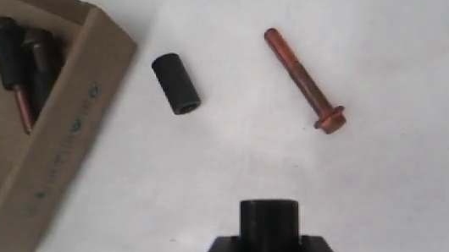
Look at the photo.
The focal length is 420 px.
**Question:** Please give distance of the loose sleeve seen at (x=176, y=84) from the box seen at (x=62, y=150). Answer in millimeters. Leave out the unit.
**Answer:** 78

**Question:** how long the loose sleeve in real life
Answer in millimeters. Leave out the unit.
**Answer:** 39

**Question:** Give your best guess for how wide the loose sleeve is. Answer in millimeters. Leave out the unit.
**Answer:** 19

